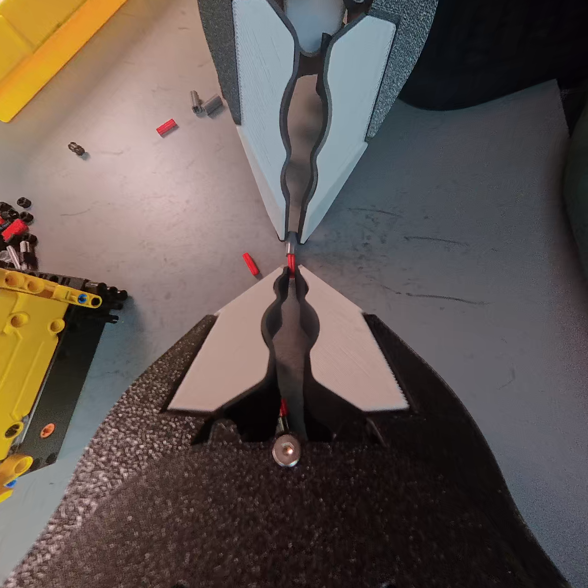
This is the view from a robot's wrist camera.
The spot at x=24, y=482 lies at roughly 14.2 cm from the camera.
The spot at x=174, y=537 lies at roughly 4.1 cm from the camera.
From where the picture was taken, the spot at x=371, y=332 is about 8.8 cm away.
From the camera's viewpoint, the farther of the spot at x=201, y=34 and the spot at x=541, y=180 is the spot at x=201, y=34.
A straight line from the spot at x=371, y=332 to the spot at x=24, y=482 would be 21.3 cm long.
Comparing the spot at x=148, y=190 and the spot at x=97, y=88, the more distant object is the spot at x=97, y=88.
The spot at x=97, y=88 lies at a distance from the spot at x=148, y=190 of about 12.5 cm.
